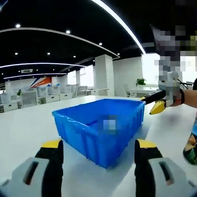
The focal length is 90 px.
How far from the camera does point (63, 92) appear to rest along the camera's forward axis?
2.33 metres

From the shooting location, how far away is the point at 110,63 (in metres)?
4.48

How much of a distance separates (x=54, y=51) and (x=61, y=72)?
117.23 inches

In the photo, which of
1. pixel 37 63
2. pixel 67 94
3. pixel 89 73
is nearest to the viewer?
pixel 67 94

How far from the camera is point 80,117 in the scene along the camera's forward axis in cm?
25.0

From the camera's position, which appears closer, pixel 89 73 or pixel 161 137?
pixel 161 137

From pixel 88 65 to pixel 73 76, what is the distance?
1.52 m

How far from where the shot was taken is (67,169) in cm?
9.9

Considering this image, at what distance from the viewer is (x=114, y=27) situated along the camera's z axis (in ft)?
7.33

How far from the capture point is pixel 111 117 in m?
0.32

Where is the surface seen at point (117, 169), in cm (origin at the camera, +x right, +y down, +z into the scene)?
(3.0, 11.2, 10.1)

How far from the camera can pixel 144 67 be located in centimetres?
407.5

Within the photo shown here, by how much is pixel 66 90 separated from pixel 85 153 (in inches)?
96.16

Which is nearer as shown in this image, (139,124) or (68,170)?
(68,170)

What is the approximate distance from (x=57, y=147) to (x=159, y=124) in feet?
0.96

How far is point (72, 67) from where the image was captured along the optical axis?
20.253 ft

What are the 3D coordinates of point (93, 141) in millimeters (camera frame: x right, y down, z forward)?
(-6, 54, 98)
